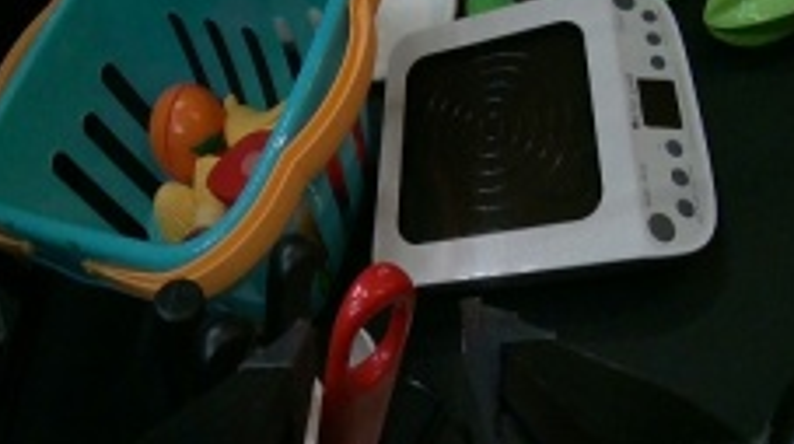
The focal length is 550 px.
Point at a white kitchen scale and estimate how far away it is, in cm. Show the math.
Location: (543, 131)
Opposite edges: (381, 149), (697, 113)
Size in pixels = √((697 − 381)² + (149 − 113)²) = 318 px
Real size ≈ 17.9 cm
Depth = focal length × real size ÷ size in pixels = 550 × 17.9 ÷ 318 = 31.0 cm
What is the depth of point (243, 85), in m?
0.421
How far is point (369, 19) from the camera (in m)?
0.265
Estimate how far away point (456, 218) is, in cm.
31.4
